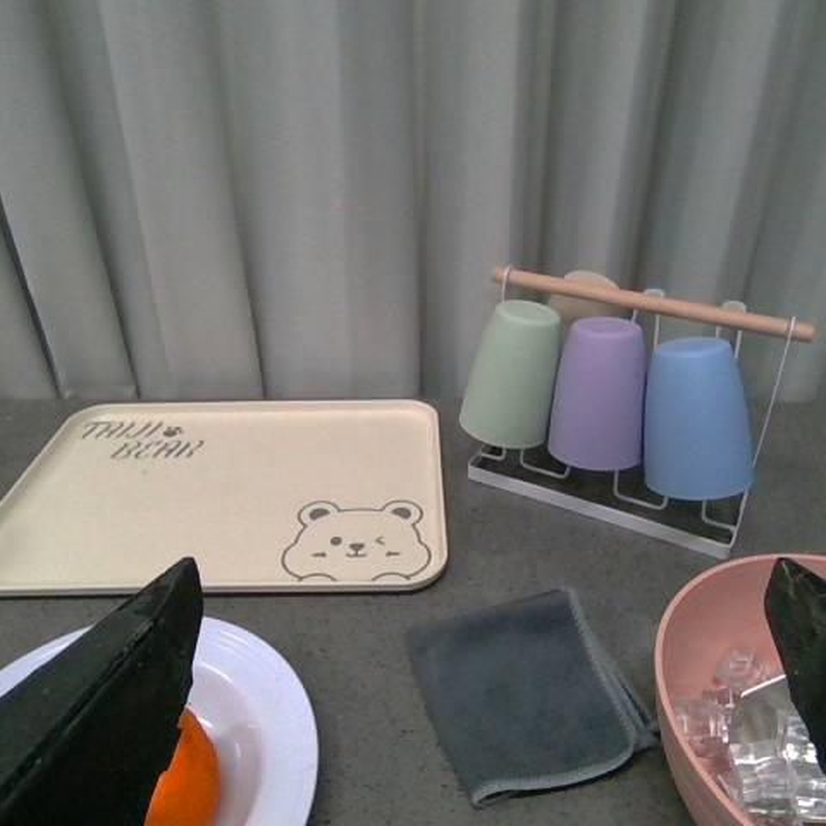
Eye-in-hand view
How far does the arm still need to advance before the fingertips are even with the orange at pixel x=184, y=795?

0.118 metres

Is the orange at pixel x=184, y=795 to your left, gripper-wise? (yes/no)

yes

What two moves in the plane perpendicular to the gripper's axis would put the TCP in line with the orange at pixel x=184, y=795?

0.119 metres to the left, then 0.253 metres down

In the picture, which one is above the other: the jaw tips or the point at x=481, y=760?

the jaw tips

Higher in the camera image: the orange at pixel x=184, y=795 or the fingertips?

the fingertips

